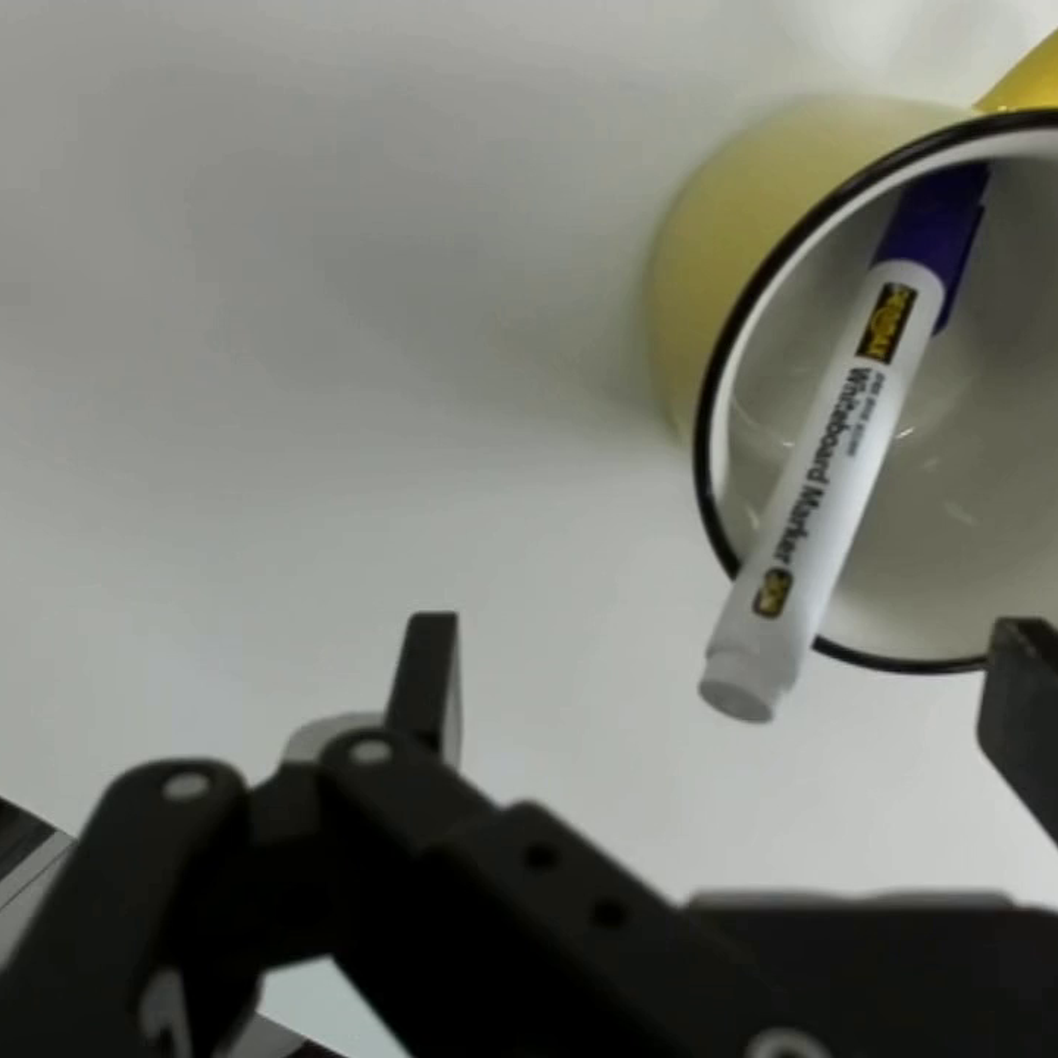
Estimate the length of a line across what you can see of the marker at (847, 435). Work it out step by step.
True size ≈ 1.4 cm
Endpoints: (807, 419), (886, 452)
Size in the image = √((886 − 807)² + (452 − 419)²) = 86 px
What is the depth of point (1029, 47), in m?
0.233
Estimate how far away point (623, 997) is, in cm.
7.5
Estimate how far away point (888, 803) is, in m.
0.331
